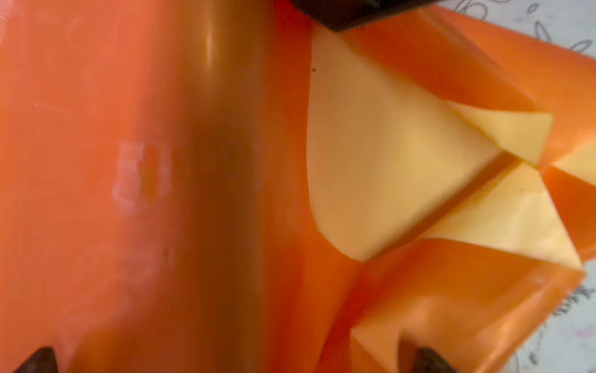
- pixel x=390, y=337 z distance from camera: 10.4 cm
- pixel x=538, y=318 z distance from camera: 10.5 cm
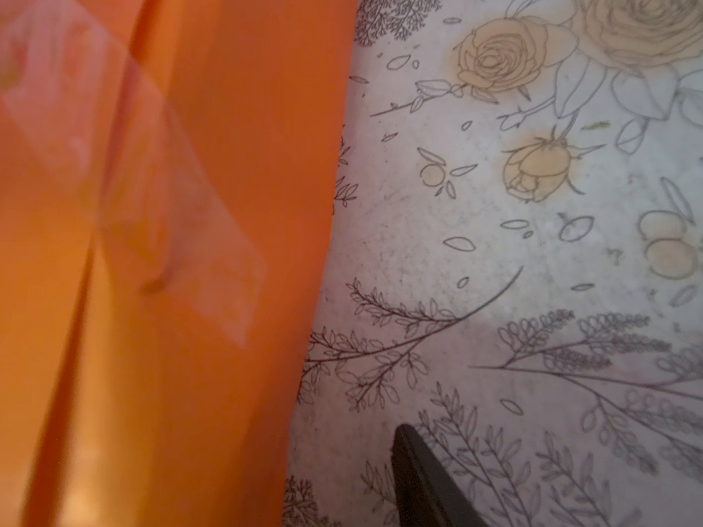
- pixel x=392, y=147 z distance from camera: 12.3 cm
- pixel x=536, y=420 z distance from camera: 10.0 cm
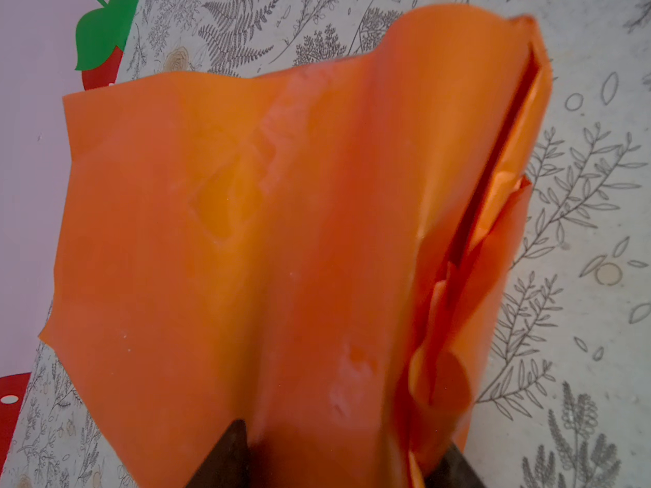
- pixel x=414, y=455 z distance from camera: 6.4 cm
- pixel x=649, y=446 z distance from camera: 10.2 cm
